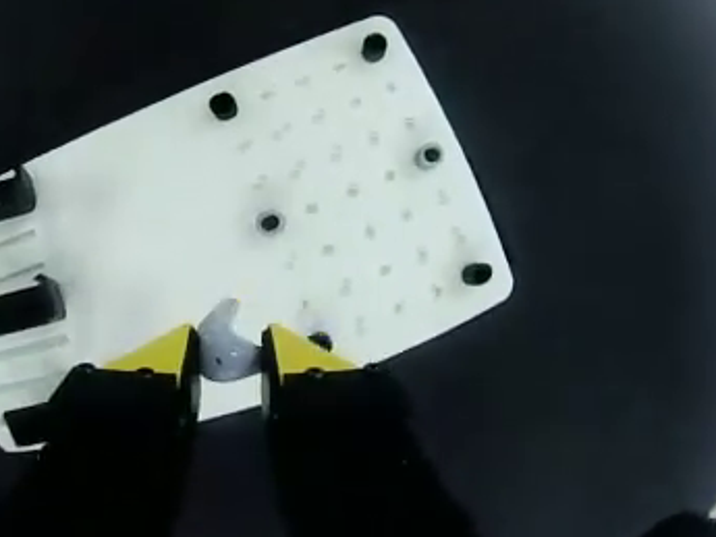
Under 420mm from the camera, the board at (146, 206)? Return a boolean.
Answer:
True
Find the distance between the spot at pixel (441, 220) and the camera.
Answer:
Approx. 209mm
Checking: how far is the spot at pixel (75, 67) from my camera right now?
Answer:
Approx. 188mm
please estimate depth for the spot at pixel (424, 123)
Answer:
Approx. 207mm
How far off is the spot at pixel (11, 3) from whoever took this picture?
Answer:
Approx. 180mm
I want to know how far the spot at pixel (345, 266) is from the camera.
Answer:
Approx. 203mm
